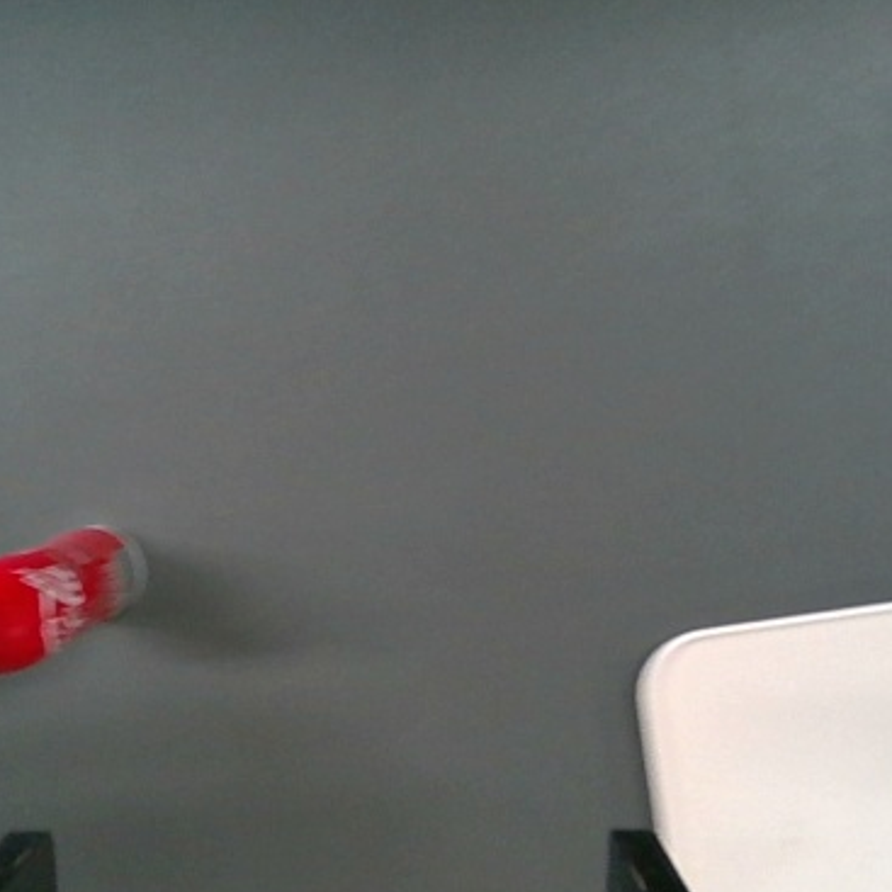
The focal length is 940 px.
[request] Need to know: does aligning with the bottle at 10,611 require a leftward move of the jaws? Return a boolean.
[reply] True
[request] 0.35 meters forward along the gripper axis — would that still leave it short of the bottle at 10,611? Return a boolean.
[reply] False
